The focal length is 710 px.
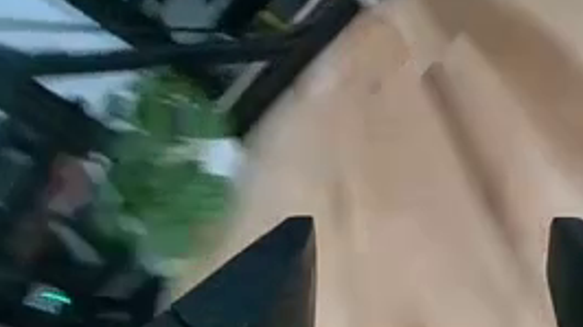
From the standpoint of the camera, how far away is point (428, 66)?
19.97 inches

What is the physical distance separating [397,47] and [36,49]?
38.1 cm

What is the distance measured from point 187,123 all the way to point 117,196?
0.092 meters

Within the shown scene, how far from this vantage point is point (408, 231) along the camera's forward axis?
16.02 inches

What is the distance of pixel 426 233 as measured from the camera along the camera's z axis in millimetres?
390

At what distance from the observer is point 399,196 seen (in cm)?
43.9

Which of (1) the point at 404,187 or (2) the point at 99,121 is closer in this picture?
(1) the point at 404,187

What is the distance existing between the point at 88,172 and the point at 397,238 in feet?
1.375

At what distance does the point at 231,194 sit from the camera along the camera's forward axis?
0.700 m

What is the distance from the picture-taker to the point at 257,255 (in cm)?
9.2

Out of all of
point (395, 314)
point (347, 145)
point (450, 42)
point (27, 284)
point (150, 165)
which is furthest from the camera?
point (27, 284)

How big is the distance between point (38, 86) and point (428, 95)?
1.434 feet

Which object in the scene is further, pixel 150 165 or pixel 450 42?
pixel 150 165

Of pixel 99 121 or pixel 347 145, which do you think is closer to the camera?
pixel 347 145

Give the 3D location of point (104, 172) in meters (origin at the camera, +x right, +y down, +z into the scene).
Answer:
(-0.177, 0.007, 0.710)

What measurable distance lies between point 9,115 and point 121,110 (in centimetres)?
11.4

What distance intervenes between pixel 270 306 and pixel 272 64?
704mm

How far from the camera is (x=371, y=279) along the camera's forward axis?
1.353 feet

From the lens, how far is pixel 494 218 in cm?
34.7

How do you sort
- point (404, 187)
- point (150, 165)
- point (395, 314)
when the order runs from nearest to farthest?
point (395, 314), point (404, 187), point (150, 165)

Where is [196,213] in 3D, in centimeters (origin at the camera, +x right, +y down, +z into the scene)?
(-8.5, 4.5, 67.1)

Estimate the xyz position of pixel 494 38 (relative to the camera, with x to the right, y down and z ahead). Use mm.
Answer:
(133, -82, 449)

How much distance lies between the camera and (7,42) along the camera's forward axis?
0.746 meters
